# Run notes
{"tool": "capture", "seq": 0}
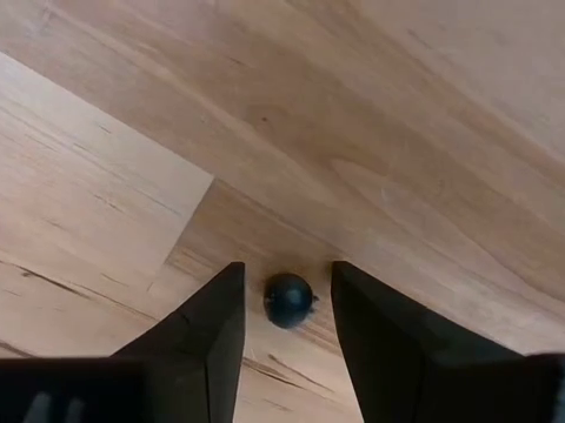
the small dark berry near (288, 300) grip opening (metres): 0.016
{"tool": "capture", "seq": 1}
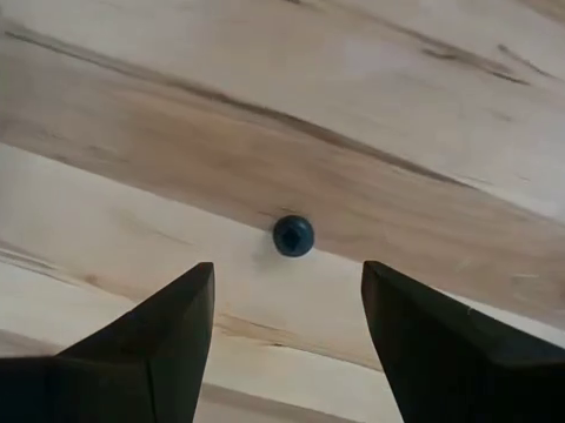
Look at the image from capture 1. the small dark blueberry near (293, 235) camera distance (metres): 0.142
